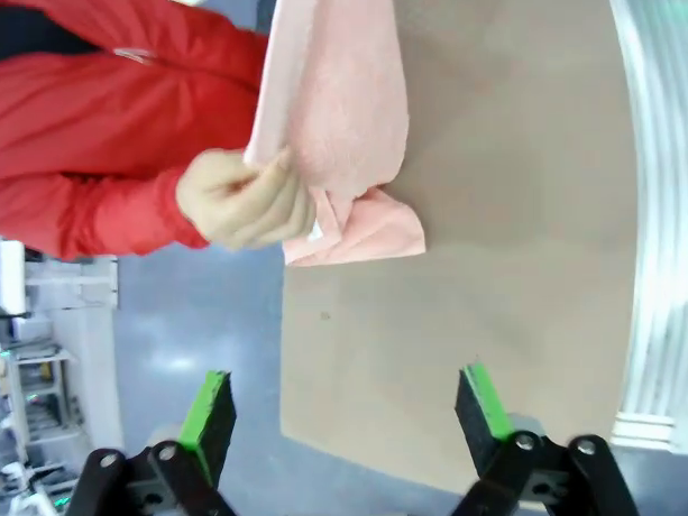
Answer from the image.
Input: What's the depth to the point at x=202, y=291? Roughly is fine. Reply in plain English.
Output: Around 8 ft.
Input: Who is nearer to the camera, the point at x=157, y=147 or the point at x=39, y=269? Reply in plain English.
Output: The point at x=157, y=147, it seems.
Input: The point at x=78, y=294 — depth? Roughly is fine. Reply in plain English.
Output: Roughly 11 ft.
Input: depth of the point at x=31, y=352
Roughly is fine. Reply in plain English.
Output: The point at x=31, y=352 sits about 12 ft away.
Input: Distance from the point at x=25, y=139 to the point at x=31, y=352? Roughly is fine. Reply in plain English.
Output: About 15 ft apart.
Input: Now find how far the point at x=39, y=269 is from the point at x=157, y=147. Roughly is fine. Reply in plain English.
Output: Close to 10 ft.
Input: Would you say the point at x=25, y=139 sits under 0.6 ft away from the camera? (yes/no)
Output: No.
